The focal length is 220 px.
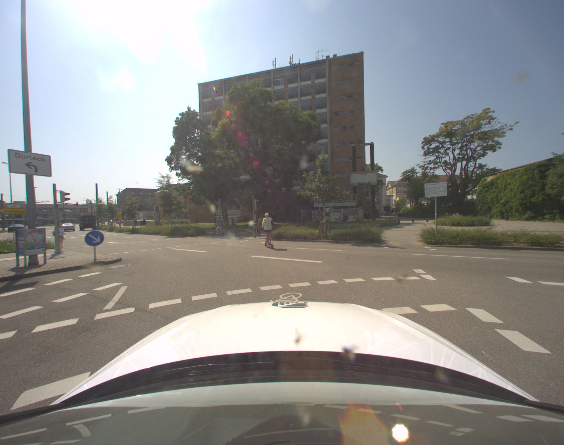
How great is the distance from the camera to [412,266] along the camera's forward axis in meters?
6.78

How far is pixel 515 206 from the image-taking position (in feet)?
75.5

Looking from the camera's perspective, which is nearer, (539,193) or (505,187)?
(539,193)

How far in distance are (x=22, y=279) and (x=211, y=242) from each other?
10.3 meters

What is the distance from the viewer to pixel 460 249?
9930mm

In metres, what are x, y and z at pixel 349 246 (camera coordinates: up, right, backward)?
(-1.28, 3.75, -12.02)

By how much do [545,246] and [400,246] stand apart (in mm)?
5901

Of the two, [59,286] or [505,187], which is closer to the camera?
[59,286]

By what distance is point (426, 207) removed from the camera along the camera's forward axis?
1593 inches

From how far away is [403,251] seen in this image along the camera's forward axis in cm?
976

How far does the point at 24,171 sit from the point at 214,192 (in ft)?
61.4

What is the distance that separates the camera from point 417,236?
1454 centimetres

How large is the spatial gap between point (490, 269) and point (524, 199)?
83.6 ft

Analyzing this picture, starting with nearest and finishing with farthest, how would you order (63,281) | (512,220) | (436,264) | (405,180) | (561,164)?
(63,281) → (436,264) → (561,164) → (512,220) → (405,180)

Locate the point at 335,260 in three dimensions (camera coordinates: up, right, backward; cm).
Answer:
(-138, 194, -786)

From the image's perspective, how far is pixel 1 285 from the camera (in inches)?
222

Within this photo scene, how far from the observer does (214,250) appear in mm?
11370

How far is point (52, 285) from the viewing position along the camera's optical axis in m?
5.63

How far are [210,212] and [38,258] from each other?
120 ft

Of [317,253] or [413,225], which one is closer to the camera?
[317,253]

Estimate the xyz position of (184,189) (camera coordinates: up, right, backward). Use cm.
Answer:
(455, -1365, -3060)

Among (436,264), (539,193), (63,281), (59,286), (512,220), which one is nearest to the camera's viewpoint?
(59,286)

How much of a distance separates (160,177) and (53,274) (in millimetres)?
20358
